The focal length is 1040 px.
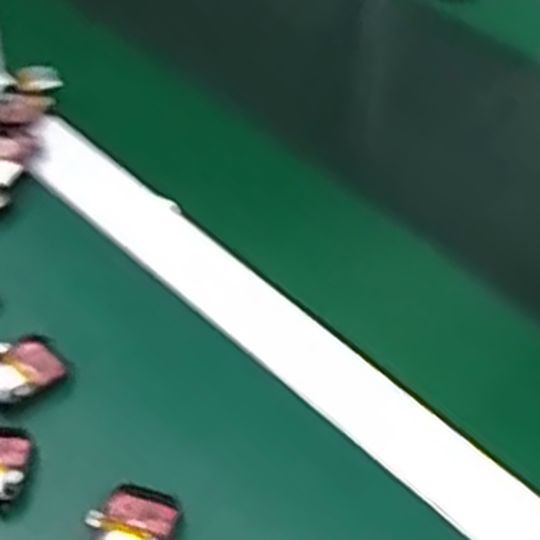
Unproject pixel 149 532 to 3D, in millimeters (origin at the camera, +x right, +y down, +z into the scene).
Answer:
(-57, 123, 491)

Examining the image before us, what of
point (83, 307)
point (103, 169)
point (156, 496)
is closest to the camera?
point (156, 496)

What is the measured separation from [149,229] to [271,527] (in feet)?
0.710

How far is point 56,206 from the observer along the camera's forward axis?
25.59 inches

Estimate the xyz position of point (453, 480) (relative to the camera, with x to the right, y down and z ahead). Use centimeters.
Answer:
(9.3, 10.7, 53.0)

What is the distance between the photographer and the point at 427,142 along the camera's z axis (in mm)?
944

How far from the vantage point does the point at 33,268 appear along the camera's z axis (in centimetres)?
62.4

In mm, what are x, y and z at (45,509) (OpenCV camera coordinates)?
(-109, 116, 504)

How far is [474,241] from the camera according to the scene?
0.892 meters

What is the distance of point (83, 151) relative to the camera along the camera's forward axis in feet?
2.283

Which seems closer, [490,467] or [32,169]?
[490,467]

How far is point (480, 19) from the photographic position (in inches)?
33.07

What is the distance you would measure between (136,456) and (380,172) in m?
0.580

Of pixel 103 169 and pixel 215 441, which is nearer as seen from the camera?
pixel 215 441

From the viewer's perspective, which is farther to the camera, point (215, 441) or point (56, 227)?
point (56, 227)

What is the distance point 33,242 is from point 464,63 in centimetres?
40.7

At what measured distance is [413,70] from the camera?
94.8 cm

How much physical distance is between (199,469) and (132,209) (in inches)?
7.65

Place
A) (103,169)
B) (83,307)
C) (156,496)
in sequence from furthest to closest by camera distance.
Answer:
1. (103,169)
2. (83,307)
3. (156,496)

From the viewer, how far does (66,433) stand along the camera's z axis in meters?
0.536

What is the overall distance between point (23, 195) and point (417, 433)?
0.288 metres

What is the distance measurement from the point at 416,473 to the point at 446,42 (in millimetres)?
452

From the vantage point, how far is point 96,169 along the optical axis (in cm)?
67.8
